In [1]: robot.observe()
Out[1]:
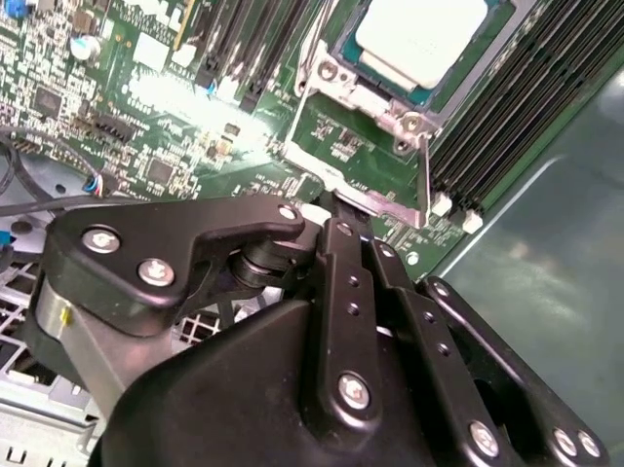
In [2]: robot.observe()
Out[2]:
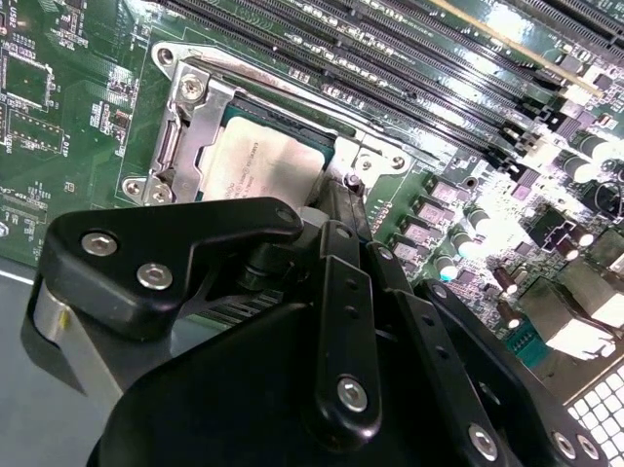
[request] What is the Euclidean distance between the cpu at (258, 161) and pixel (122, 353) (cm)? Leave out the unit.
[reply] 9.3
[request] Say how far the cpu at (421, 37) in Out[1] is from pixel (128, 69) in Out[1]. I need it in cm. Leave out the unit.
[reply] 13.2
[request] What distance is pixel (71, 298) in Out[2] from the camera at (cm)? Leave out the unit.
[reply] 7.1
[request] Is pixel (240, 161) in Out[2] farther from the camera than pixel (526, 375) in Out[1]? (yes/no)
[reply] Yes.
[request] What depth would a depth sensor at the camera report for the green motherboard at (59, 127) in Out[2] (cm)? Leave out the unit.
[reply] 15.1
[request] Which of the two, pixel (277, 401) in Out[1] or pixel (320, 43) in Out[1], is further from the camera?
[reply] pixel (320, 43) in Out[1]
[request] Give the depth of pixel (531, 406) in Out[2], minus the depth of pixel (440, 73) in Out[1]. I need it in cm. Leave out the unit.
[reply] -7.9
